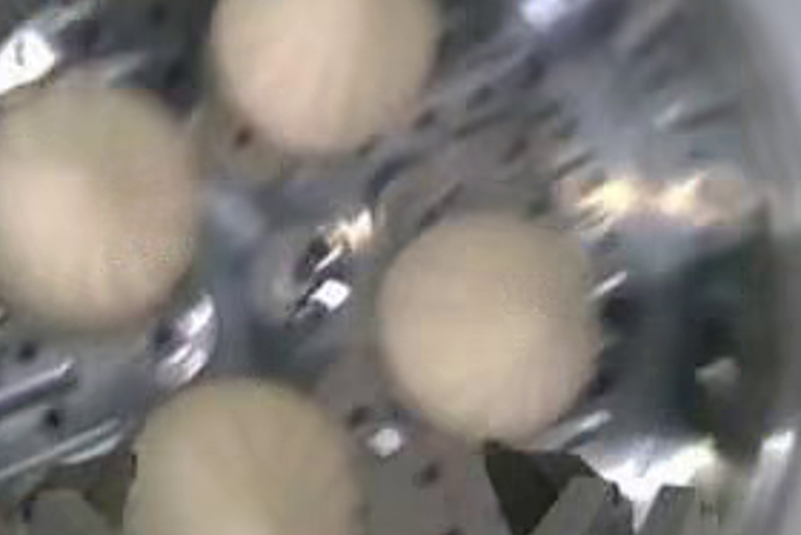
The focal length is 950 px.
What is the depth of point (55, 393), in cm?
30.1
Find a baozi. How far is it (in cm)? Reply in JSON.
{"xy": [327, 32], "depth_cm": 29.0}
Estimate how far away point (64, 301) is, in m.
0.275
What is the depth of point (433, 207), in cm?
33.2
